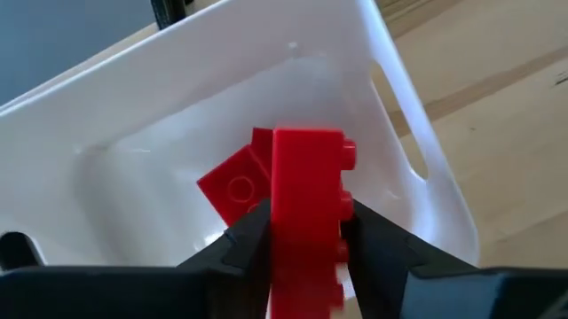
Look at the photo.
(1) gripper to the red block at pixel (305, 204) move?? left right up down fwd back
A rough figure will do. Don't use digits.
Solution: left zero centimetres; up two centimetres; back two centimetres
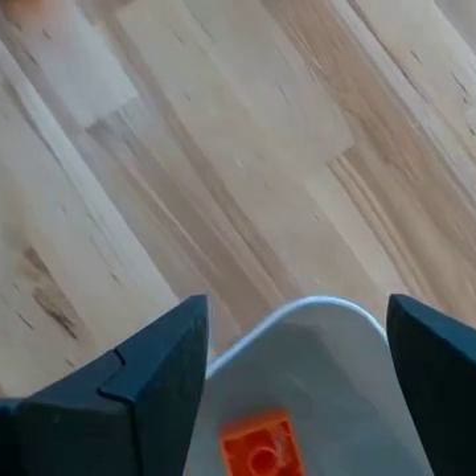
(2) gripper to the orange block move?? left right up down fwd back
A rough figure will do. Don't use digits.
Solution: left one centimetre; down ten centimetres; forward five centimetres
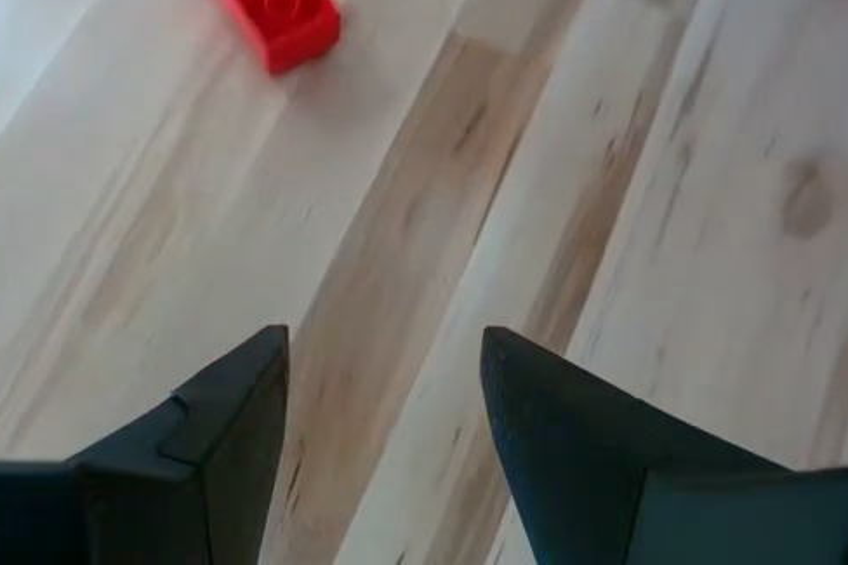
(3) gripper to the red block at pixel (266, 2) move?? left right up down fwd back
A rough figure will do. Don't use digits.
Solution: left four centimetres; up seven centimetres; forward thirteen centimetres
